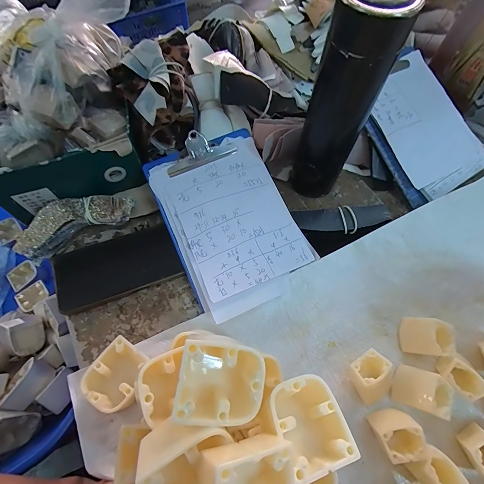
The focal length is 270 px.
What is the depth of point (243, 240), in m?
0.329
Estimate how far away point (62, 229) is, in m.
0.324
